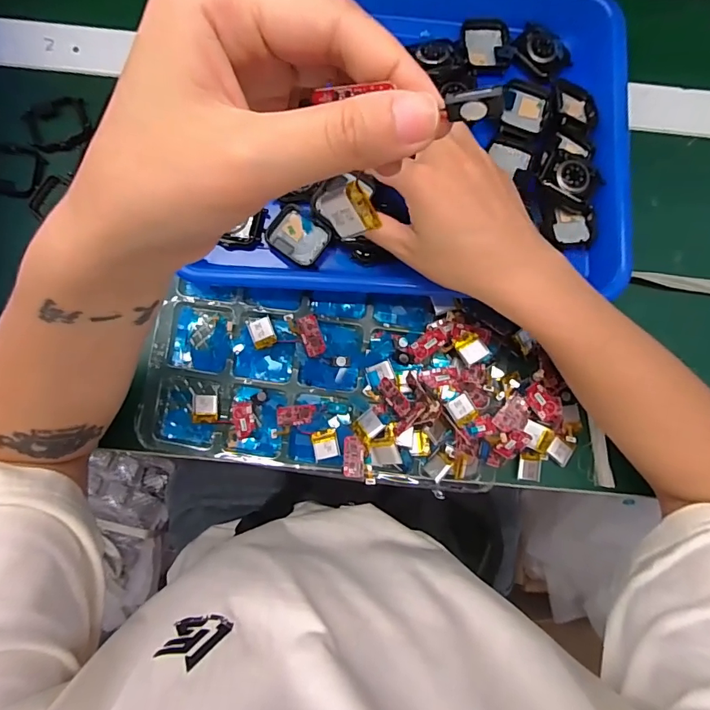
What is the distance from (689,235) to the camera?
1.398ft

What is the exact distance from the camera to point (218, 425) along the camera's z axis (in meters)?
0.34

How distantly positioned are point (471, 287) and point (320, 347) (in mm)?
119

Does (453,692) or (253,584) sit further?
(253,584)

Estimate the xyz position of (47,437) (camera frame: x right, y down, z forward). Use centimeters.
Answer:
(-16.7, 4.5, 23.9)

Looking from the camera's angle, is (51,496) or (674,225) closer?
(51,496)

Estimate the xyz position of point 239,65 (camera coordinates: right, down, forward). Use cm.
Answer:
(-3.2, -8.1, 12.5)

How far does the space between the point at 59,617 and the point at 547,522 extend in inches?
24.78

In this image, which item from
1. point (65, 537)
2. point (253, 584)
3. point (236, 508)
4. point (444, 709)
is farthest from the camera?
point (236, 508)

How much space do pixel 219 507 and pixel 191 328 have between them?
0.804 ft

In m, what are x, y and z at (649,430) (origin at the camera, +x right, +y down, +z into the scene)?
(0.182, 0.047, 0.285)

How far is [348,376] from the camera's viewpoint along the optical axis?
0.34 metres

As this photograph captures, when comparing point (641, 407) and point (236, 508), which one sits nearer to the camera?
point (641, 407)

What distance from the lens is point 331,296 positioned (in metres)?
0.35

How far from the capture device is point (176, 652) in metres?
0.21

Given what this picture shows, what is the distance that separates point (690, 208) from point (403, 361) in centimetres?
31.4

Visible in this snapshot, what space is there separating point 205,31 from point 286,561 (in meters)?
0.29

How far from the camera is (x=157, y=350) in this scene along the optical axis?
33.0cm

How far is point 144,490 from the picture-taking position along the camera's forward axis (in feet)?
2.75

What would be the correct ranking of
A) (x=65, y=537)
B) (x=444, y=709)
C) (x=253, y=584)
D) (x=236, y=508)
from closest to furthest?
1. (x=444, y=709)
2. (x=65, y=537)
3. (x=253, y=584)
4. (x=236, y=508)

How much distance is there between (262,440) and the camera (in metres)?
0.34

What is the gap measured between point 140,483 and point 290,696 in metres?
0.74

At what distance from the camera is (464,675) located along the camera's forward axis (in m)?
0.23
